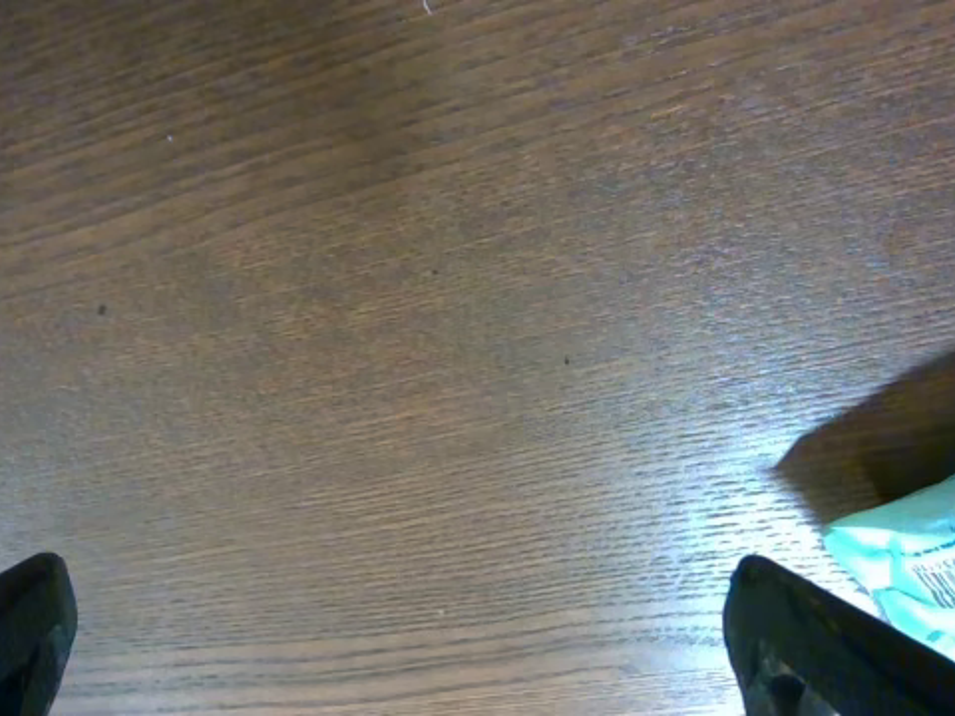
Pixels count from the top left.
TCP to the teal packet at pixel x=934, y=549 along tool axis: 2.1 in
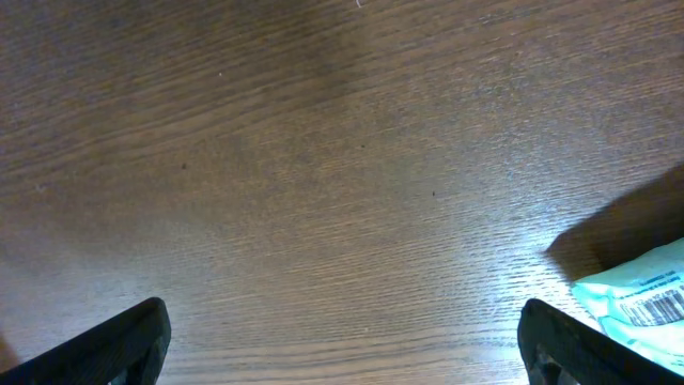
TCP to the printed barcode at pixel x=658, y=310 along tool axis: 1.8 in
